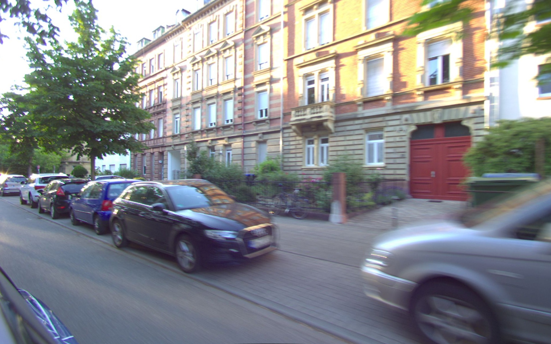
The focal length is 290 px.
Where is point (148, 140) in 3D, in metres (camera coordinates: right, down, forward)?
(-13.69, -3.36, 32.00)

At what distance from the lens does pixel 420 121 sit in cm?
1353

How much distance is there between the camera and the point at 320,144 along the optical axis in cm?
1748

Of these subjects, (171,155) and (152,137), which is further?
(152,137)

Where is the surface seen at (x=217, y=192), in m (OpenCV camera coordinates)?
(-1.18, 0.46, 6.22)

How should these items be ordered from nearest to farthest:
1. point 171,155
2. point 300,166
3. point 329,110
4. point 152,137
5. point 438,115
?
point 438,115 < point 329,110 < point 300,166 < point 171,155 < point 152,137

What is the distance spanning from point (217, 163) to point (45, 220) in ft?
24.2

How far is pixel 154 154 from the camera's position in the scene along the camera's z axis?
30.8 metres

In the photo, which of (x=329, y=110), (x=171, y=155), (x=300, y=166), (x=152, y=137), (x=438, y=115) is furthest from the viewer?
(x=152, y=137)

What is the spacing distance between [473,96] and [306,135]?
8.58 meters

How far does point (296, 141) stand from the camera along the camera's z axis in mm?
18315

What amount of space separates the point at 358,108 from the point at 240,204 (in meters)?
11.9

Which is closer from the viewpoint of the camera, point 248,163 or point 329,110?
point 329,110

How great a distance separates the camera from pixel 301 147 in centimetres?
1805

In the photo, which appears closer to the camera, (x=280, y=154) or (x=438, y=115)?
(x=438, y=115)

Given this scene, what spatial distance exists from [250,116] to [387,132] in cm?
1022

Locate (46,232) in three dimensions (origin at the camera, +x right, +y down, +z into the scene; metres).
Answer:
(-6.45, 1.72, 8.24)

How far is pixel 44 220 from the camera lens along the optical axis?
10764 mm

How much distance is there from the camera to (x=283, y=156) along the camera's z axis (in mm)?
18972

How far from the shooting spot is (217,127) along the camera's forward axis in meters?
23.6

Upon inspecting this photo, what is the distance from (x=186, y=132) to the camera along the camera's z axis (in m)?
26.6

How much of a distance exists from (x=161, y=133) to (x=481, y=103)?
1080 inches

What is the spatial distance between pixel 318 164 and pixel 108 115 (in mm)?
11684
